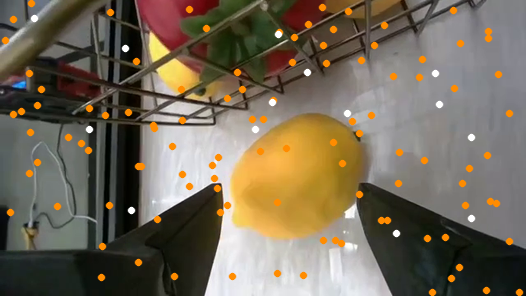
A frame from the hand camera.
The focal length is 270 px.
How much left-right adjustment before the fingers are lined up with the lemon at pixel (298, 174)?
Right: 0.3 cm.
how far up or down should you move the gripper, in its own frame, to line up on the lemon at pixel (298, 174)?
Up: 1.0 cm.
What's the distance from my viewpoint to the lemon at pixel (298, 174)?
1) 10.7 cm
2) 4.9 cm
1
